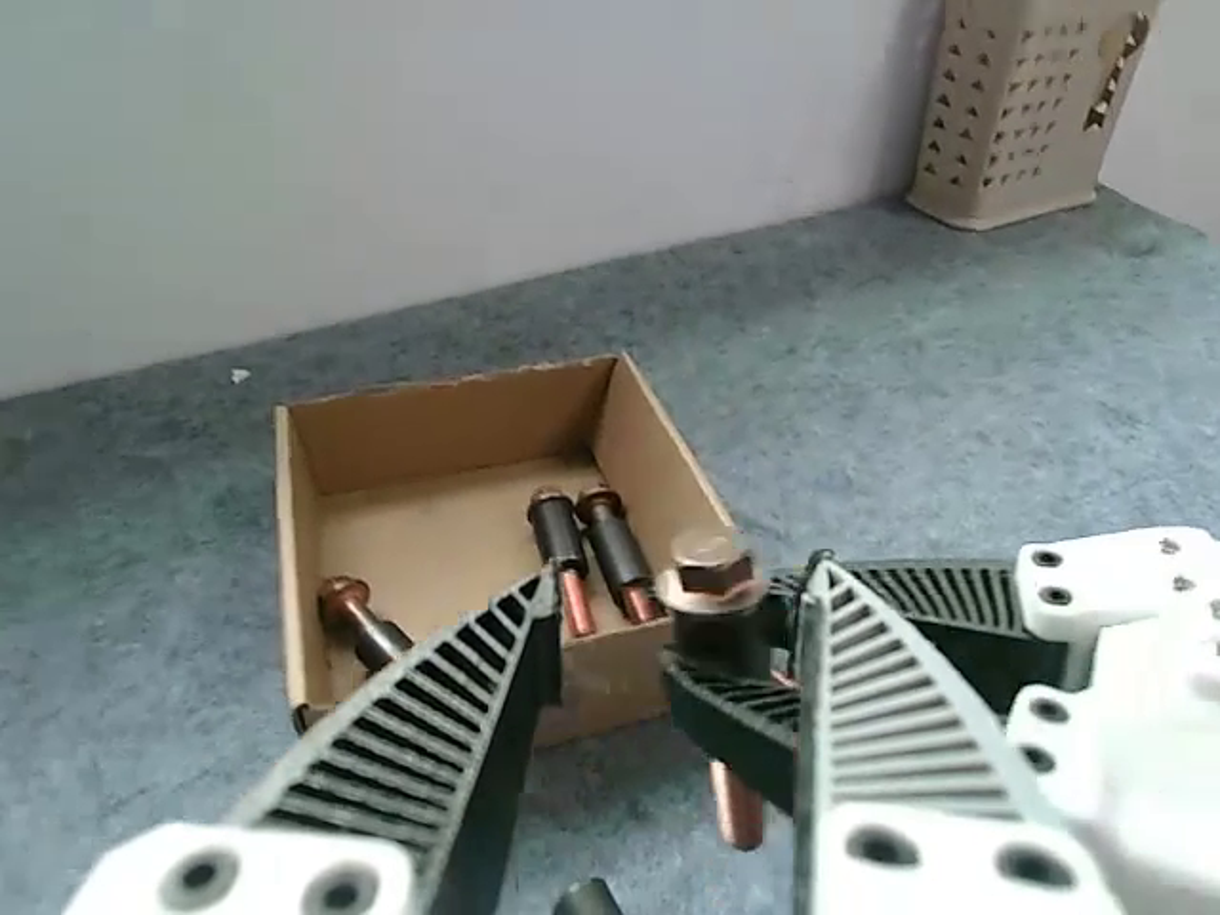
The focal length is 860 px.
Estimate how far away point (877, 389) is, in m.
0.467
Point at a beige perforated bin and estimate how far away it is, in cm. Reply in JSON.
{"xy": [1020, 105], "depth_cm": 58.0}
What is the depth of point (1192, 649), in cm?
11.9
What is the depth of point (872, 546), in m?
0.374
